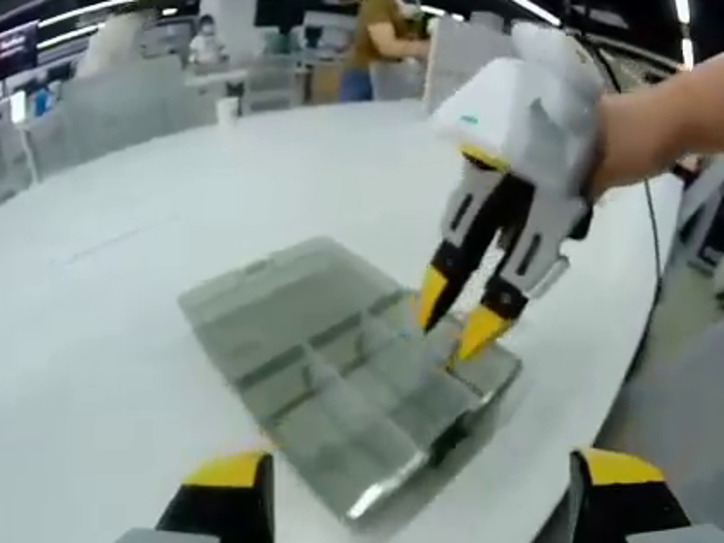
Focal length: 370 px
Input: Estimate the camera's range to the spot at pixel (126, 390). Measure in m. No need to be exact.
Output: Depth: 0.25 metres.
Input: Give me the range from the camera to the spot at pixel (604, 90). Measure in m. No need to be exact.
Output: It's about 0.12 metres away.
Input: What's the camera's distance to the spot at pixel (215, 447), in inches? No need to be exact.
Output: 9 inches, roughly.
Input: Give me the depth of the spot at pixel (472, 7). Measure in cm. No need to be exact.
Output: I'd estimate 378 centimetres.
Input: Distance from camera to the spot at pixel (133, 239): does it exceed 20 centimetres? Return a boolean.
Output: true
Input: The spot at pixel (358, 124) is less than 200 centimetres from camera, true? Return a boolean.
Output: true
